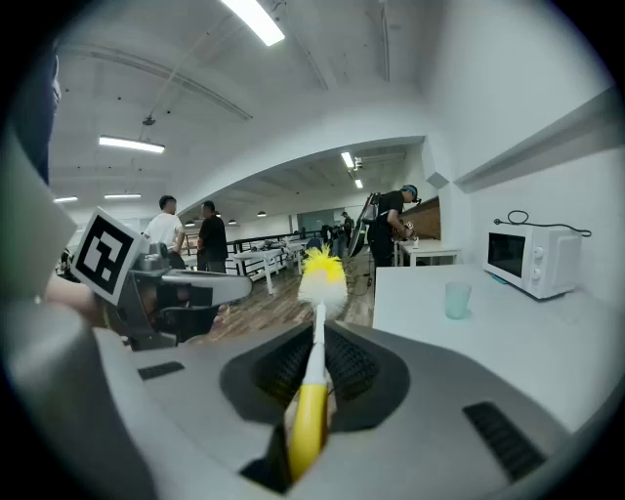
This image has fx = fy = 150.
Question: the bottle brush seen at (x=322, y=276) further than 0.09 meters from cam
Write 1 for yes and 0 for no.
Answer: 1

Question: What's the 3D distance the bottle brush seen at (x=322, y=276) to the spot at pixel (x=321, y=211)?
Answer: 4.71 meters

Question: Report the point-to-point distance between the spot at pixel (x=393, y=185) and the spot at pixel (x=302, y=199).
Answer: 3.04 meters

Question: Checking: how far is the spot at pixel (x=239, y=172) from my camera right now?
Answer: 2.40 meters

Question: The spot at pixel (x=274, y=130) is how far from the camera?
Answer: 2.02 meters

Question: As seen in the photo, which lies farther from the camera: the spot at pixel (x=251, y=354) or the spot at pixel (x=376, y=120)?
Answer: the spot at pixel (x=376, y=120)

